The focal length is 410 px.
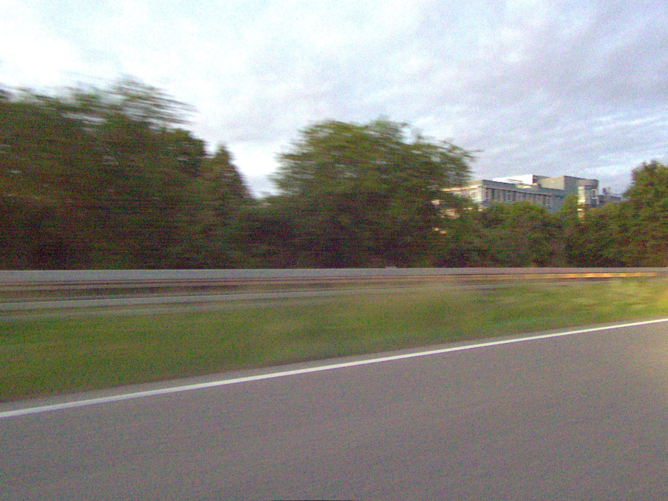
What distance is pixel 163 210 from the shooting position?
779 inches

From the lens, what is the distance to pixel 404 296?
8843 mm

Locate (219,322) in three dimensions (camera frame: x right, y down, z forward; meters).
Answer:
(-1.82, 1.10, 6.45)

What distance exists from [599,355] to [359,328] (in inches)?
145

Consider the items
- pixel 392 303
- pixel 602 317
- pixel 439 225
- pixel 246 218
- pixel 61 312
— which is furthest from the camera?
pixel 439 225

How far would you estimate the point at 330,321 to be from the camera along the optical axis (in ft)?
25.4

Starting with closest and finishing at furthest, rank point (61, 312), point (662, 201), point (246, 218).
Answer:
point (61, 312) → point (246, 218) → point (662, 201)

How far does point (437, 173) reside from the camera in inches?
1019

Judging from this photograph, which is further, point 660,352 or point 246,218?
point 246,218

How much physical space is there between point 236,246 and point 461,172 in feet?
55.5

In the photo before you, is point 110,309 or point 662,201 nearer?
point 110,309

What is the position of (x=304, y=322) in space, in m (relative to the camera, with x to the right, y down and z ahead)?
(-0.51, 1.17, 6.95)

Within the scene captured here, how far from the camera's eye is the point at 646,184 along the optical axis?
48.0 metres

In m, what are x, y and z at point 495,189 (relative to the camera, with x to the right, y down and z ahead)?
(26.42, -9.57, 68.89)

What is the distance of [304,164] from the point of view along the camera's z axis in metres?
28.1

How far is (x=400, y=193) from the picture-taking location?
23.5 m

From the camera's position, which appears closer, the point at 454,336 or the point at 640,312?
the point at 454,336

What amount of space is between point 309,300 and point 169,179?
1330 cm

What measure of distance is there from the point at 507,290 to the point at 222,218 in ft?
75.8

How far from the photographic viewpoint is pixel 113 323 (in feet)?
18.4

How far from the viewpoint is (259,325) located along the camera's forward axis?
22.7 ft

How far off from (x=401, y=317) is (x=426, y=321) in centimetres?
56

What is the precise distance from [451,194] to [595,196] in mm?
64329
